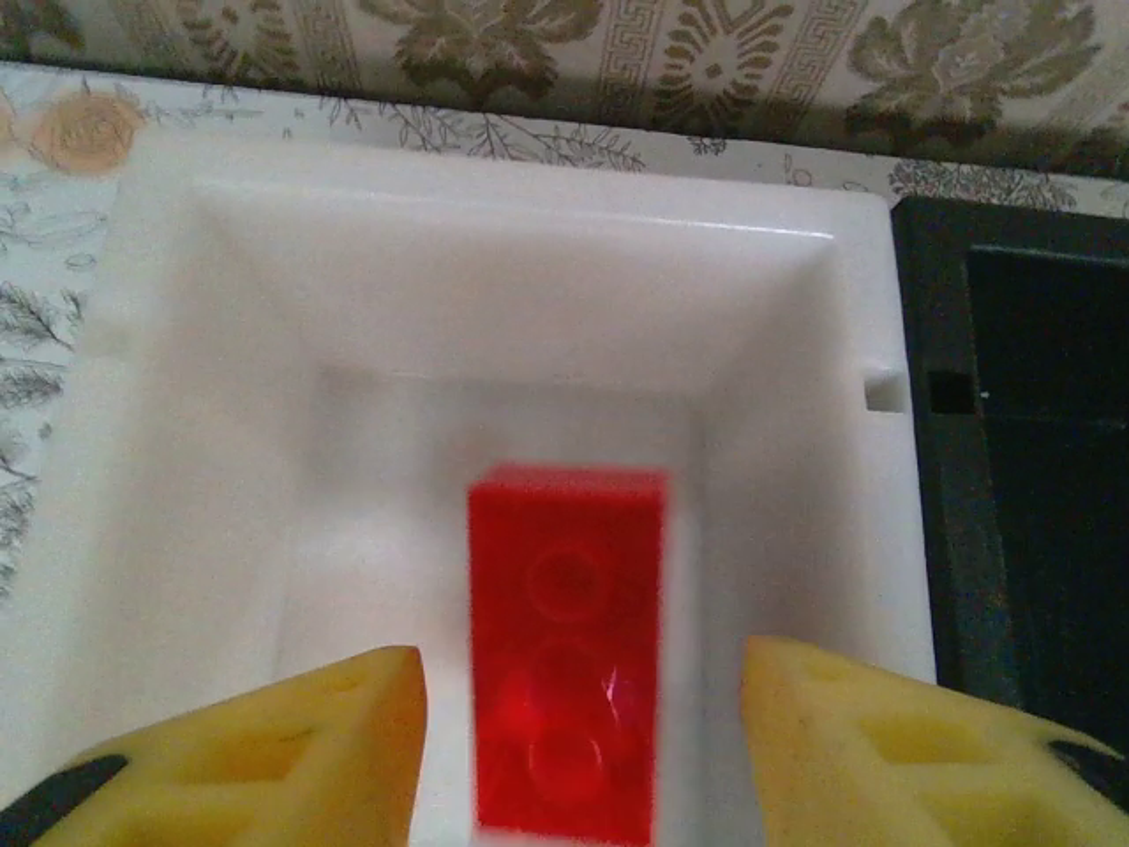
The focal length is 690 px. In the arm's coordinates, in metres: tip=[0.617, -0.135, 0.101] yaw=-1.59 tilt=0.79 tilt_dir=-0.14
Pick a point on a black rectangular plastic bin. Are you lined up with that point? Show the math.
Black rectangular plastic bin: at (1024, 443)
Spot straight below the gripper: (548, 670)
Error right in the image ≈ 0.129 m
Error up in the image ≈ 0.056 m
Image right, in the arm's axes = (cos(yaw), sin(yaw)) = (cos(-1.59), sin(-1.59)) = (-0.019, -1.000)
Image up, in the arm's axes = (-sin(yaw), cos(yaw)) = (1.000, -0.019)
Move = error right * image right + error up * image up = 0.129 * (-0.019, -1.000) + 0.056 * (1.000, -0.019) = (0.054, -0.130) m
New position = tip + move = (0.617, -0.135) + (0.054, -0.130) = (0.671, -0.265) m
Distance to move = sqrt(0.054^2 + (-0.130)^2) = 0.141 m
Lined up (within 0.02 m)? 0.141 >= 0.02, so no
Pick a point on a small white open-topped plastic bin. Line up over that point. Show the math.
Small white open-topped plastic bin: at (267, 353)
Spot straight below the gripper: (548, 670)
Error right in the image ≈ -0.058 m
Error up in the image ≈ 0.060 m
Image right, in the arm's axes = (cos(yaw), sin(yaw)) = (cos(-1.59), sin(-1.59)) = (-0.019, -1.000)
Image up, in the arm's axes = (-sin(yaw), cos(yaw)) = (1.000, -0.019)
Move = error right * image right + error up * image up = -0.058 * (-0.019, -1.000) + 0.060 * (1.000, -0.019) = (0.061, 0.057) m
New position = tip + move = (0.617, -0.135) + (0.061, 0.057) = (0.678, -0.078) m
Distance to move = sqrt(0.061^2 + 0.057^2) = 0.083 m
Lined up before the move (within 0.02 m)? 0.083 >= 0.02, so no
